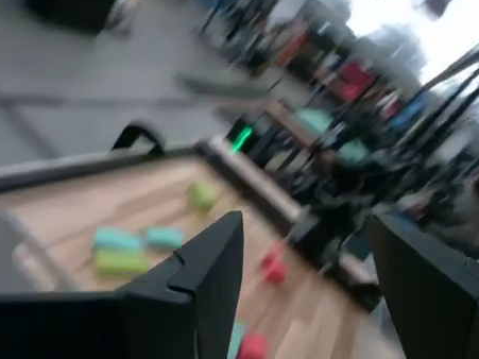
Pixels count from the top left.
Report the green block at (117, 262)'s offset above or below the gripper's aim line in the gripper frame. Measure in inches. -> Down by 8.3 in.
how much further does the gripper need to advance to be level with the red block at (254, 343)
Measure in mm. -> 263 mm.
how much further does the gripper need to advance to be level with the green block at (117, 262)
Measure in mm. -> 282 mm.
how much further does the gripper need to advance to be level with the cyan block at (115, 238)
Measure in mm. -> 317 mm.
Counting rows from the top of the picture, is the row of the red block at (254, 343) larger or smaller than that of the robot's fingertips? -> Larger.
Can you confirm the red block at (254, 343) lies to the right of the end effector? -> No.
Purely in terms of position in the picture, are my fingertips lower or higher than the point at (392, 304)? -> Higher.
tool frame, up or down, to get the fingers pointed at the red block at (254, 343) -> Down.
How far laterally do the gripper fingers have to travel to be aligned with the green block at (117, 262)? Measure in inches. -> Left by 9.1 in.
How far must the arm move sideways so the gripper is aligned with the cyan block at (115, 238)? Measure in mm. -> Left by 249 mm.
